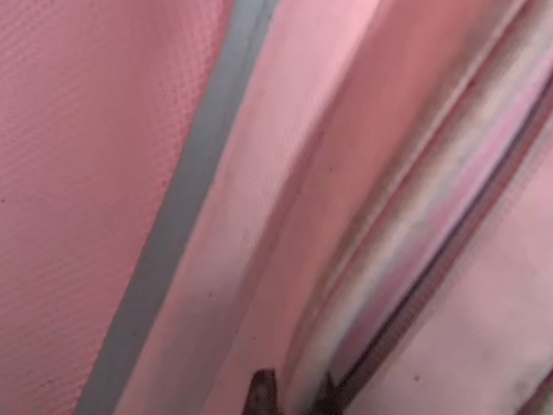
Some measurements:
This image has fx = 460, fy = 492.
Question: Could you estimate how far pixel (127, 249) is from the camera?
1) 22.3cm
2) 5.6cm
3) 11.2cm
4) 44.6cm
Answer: 3

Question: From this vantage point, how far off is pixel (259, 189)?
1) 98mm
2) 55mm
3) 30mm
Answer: 1

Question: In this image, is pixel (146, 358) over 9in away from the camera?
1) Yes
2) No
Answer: 2

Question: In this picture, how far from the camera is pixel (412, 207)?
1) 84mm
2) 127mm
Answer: 1

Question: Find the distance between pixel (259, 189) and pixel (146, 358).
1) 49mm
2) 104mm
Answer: 1

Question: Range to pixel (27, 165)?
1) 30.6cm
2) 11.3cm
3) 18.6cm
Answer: 2

